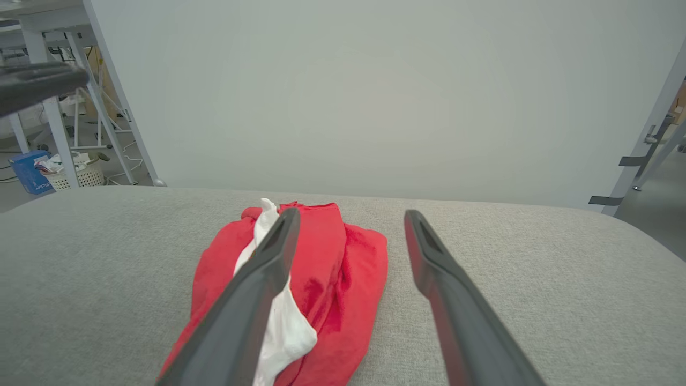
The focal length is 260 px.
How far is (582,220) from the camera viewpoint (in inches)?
14.52

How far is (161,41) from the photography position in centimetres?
58.1

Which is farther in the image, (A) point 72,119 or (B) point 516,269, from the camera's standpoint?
(A) point 72,119

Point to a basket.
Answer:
[75,171]

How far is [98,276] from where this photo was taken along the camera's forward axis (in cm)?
27.4

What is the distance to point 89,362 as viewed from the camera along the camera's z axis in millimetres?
196

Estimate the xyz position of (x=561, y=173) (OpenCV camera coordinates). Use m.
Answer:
(0.456, -0.037, 0.535)

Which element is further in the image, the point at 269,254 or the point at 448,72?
the point at 448,72

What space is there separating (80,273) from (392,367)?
34.0 centimetres

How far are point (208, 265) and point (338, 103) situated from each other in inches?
17.47

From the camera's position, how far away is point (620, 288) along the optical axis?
251 millimetres

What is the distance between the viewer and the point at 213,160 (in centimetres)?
71.3

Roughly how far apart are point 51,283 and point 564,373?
48.5 cm

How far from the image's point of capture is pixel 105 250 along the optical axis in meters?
0.313

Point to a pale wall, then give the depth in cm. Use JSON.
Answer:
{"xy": [375, 91], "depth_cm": 53.6}

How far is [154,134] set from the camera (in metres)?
0.718

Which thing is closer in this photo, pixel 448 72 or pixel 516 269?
pixel 516 269

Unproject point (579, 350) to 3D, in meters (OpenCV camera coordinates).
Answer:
(0.186, 0.125, 0.197)

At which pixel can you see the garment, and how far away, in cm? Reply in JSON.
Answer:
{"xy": [327, 273], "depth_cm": 19.9}

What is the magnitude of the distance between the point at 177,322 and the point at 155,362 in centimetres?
3.4
